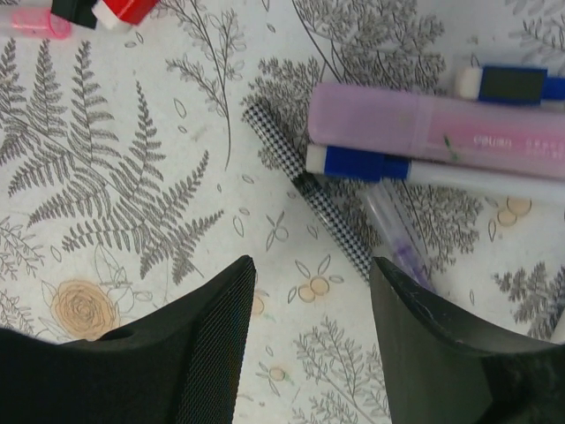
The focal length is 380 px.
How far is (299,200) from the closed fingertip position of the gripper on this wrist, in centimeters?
3.7

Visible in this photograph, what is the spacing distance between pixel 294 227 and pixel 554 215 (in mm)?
113

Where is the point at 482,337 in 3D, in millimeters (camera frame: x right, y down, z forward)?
(37, 23, 67)

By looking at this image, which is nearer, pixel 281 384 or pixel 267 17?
pixel 267 17

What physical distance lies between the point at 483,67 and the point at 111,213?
18.0cm

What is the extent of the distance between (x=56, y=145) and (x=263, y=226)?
0.359ft

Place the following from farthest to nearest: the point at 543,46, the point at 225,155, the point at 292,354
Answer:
the point at 292,354 > the point at 225,155 > the point at 543,46

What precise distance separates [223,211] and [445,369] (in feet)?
0.451

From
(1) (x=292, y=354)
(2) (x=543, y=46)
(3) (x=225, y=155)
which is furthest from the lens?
(1) (x=292, y=354)

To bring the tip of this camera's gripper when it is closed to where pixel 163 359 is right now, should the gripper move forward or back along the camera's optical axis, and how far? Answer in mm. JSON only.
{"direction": "back", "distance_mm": 86}

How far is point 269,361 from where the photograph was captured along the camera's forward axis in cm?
20.3

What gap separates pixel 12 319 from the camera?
0.234 meters

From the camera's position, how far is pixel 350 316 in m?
0.185

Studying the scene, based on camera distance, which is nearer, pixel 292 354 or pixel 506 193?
pixel 506 193

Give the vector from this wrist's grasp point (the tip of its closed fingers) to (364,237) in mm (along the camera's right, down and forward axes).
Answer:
(26, -8, 25)

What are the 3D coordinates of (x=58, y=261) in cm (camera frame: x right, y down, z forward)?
(-12.0, 2.7, 21.5)

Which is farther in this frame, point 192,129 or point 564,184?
point 192,129

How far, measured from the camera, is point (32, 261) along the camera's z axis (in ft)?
0.719

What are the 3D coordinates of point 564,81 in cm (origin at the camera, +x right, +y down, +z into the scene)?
(10.3, -4.8, 13.1)

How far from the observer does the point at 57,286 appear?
0.722ft

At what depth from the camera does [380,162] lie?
15.1 cm

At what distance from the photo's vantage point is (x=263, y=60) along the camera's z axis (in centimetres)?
16.2

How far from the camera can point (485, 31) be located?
14.0 centimetres

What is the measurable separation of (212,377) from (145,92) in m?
0.135

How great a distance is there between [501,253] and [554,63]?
79 mm

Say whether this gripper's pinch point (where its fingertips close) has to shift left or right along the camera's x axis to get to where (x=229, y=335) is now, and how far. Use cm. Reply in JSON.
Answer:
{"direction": "left", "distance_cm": 2.6}

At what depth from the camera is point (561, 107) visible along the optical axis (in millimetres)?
140
